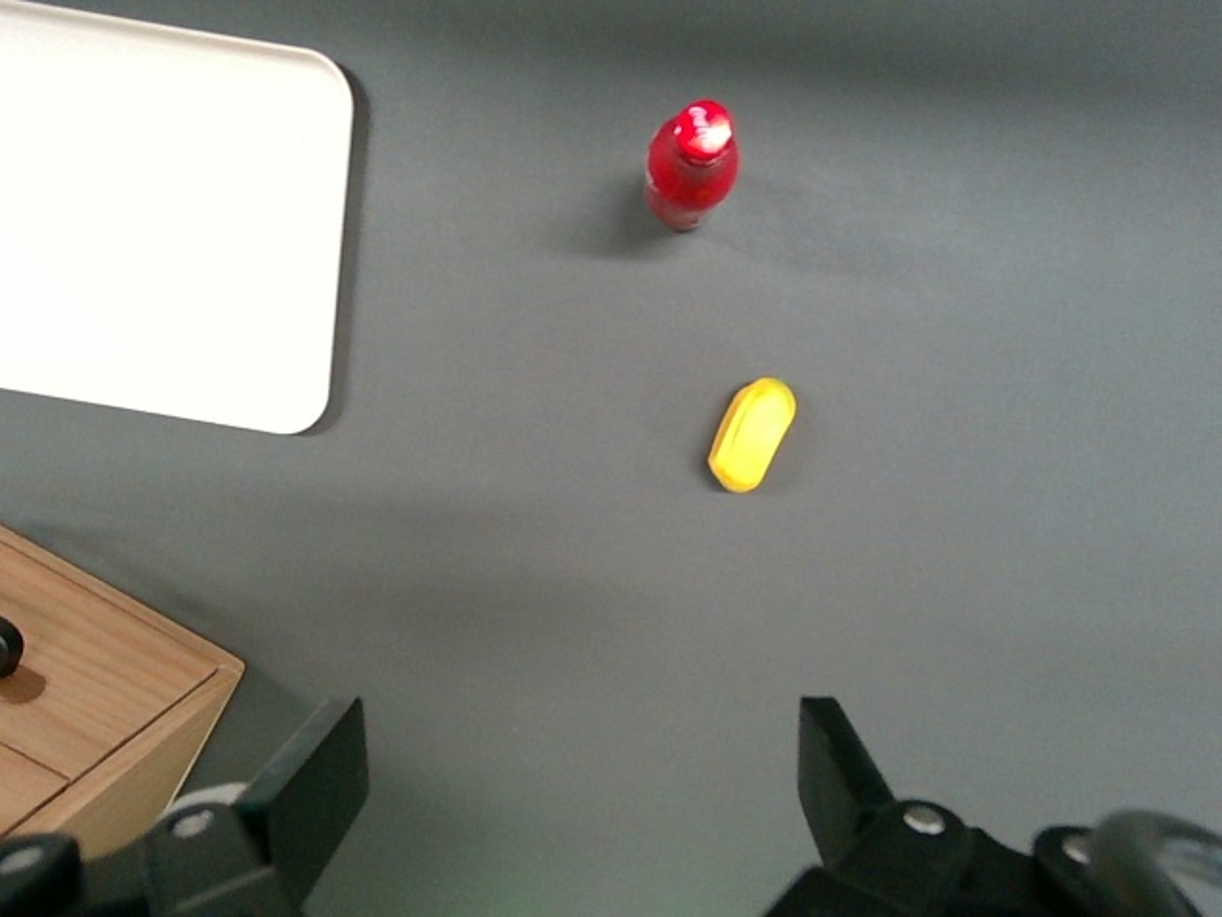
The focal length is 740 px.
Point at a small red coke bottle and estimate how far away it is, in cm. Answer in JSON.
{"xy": [694, 151], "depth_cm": 34.8}
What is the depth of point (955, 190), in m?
0.507
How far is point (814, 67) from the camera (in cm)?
49.4
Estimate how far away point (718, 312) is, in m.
0.524
